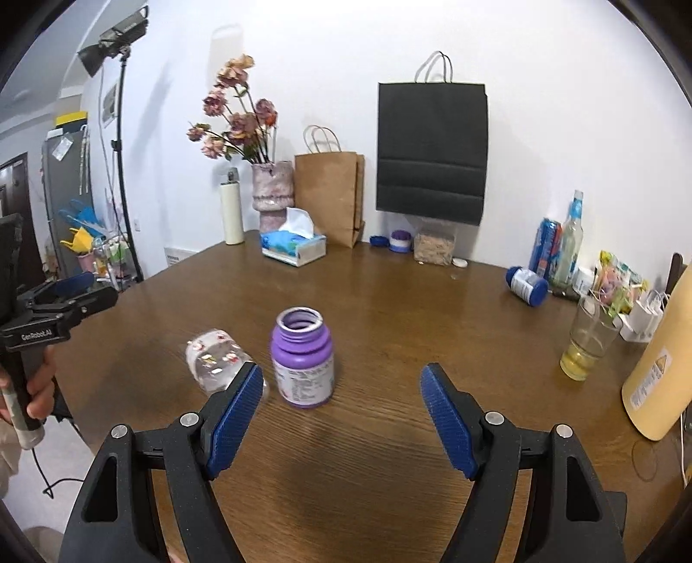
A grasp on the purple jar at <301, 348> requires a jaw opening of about 5.8 centimeters.
